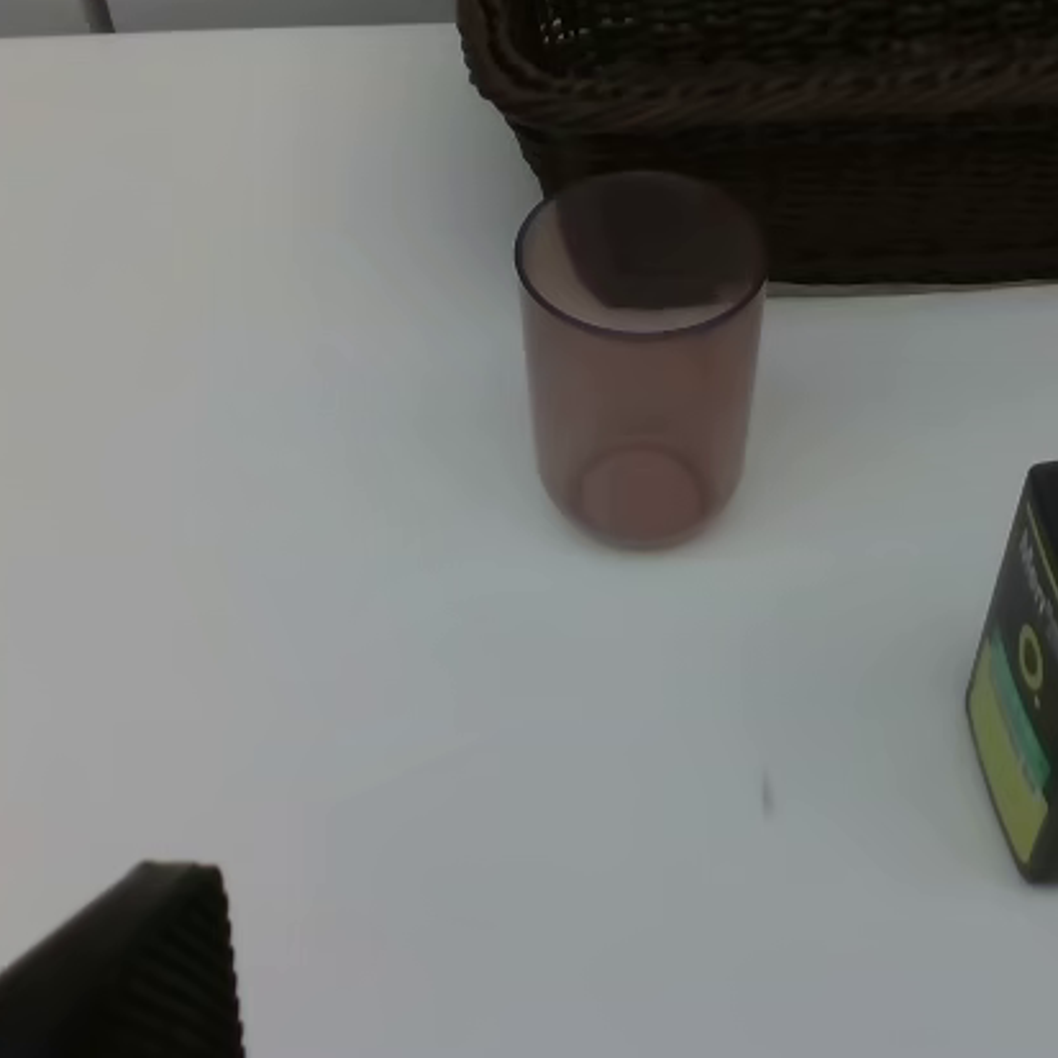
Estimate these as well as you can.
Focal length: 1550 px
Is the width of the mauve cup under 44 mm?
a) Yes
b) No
b
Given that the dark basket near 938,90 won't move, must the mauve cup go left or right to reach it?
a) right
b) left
a
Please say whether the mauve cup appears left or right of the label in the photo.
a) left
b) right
a
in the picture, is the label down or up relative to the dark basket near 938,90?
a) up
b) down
b
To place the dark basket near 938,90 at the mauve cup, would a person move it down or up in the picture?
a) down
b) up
a
